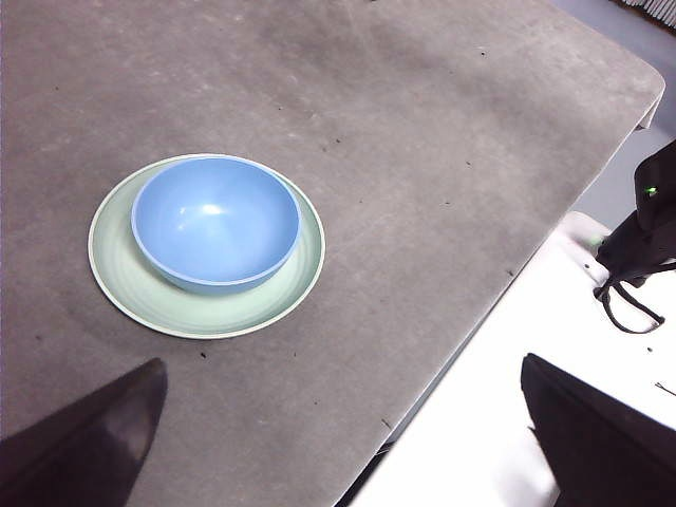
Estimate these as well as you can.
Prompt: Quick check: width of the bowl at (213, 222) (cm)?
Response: About 14.1 cm.

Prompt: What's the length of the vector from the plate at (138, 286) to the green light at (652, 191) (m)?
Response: About 0.483 m.

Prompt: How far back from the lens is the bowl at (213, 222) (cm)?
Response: About 45.6 cm.

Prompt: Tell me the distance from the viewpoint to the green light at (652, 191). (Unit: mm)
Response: About 467 mm.

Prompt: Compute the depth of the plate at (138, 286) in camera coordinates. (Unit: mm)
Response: About 406 mm.

